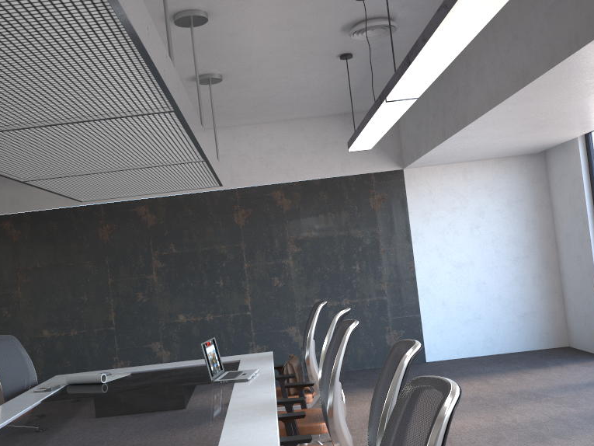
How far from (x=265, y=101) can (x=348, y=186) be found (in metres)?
1.85

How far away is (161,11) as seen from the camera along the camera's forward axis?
481cm

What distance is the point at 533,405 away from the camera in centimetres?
621

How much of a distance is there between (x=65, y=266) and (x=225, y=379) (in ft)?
16.6

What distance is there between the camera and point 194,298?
8954mm

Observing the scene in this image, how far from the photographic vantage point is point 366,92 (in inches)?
317

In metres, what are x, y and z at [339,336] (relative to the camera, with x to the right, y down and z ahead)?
(0.22, 0.60, 3.63)

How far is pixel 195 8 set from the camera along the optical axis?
4.85 metres

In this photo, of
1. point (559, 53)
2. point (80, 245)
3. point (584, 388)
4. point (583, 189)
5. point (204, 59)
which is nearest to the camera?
point (559, 53)

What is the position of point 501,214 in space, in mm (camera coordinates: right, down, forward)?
(2679, -103, 9203)

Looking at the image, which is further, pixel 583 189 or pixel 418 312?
pixel 418 312

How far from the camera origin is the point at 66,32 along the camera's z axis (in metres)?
2.15

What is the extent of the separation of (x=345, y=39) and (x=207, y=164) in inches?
71.5

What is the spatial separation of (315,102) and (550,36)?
4.04 m

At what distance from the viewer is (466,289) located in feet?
29.9

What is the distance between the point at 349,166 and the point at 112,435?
625 centimetres

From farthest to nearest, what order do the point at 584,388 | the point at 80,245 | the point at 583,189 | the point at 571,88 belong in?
the point at 80,245 → the point at 583,189 → the point at 584,388 → the point at 571,88

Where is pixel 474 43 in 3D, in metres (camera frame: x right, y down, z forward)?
(1.47, -1.50, 5.90)

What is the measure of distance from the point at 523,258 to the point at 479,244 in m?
0.60

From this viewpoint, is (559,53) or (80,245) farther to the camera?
(80,245)

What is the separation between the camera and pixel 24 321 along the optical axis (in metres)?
8.84

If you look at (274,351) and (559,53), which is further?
(274,351)

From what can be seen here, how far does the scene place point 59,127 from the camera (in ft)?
11.2
